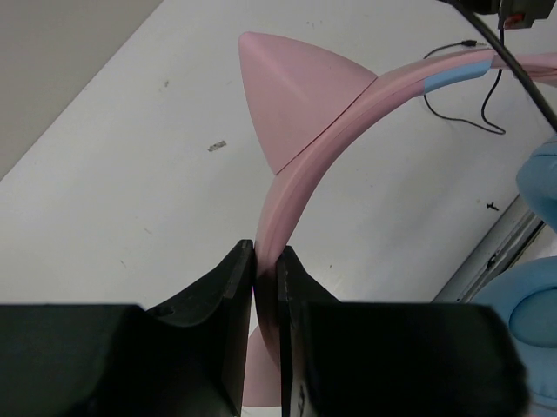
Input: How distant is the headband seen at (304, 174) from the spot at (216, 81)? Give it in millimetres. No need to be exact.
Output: 520 mm.
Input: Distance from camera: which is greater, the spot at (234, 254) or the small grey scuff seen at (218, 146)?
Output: The small grey scuff seen at (218, 146).
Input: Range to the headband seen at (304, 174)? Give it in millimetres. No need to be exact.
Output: 121 mm.
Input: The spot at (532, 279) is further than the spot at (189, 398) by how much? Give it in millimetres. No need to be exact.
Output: 121 mm.
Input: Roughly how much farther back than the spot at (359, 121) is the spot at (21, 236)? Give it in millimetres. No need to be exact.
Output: 479 mm.
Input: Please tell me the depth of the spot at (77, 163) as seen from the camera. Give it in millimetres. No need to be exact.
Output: 606 mm.
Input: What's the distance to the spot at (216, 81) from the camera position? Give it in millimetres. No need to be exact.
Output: 582 mm.
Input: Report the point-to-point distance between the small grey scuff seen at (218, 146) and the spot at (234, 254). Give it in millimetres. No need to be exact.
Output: 447 mm.
